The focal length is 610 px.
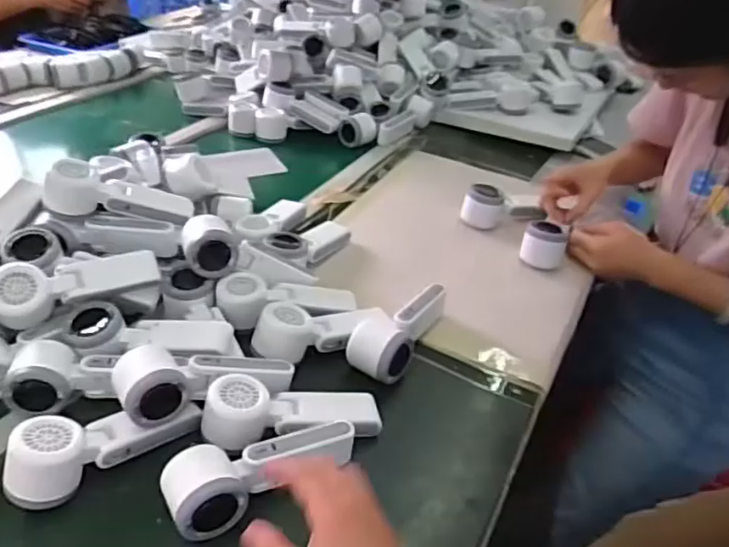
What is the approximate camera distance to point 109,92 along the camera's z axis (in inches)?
53.66

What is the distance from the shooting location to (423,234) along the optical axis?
983mm

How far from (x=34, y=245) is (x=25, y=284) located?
70 mm

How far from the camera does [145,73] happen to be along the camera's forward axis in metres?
1.47

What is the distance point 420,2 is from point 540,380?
1.00 metres

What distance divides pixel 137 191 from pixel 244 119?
488 mm

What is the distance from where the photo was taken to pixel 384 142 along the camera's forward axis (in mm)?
1166

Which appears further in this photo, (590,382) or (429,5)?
(429,5)

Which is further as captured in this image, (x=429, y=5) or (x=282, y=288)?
(x=429, y=5)

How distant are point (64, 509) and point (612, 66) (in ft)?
4.48

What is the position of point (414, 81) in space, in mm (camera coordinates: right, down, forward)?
(102, -394, 1260)

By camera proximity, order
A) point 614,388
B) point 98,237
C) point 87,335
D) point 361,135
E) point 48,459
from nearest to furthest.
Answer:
point 48,459
point 87,335
point 98,237
point 614,388
point 361,135

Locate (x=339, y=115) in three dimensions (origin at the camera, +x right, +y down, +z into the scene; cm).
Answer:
(-4.9, -30.3, 117.5)

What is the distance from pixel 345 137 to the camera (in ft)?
3.80

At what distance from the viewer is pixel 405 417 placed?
62.0 centimetres

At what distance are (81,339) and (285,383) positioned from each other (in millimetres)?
211

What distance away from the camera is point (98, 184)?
692 millimetres

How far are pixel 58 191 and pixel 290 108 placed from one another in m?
0.58

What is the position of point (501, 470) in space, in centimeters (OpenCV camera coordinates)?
(12.7, 18.4, 57.7)

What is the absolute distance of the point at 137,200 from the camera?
716 mm

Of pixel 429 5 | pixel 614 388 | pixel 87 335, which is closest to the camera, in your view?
pixel 87 335

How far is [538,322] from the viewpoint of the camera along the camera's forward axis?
71.9cm

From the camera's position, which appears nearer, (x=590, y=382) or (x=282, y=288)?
(x=282, y=288)
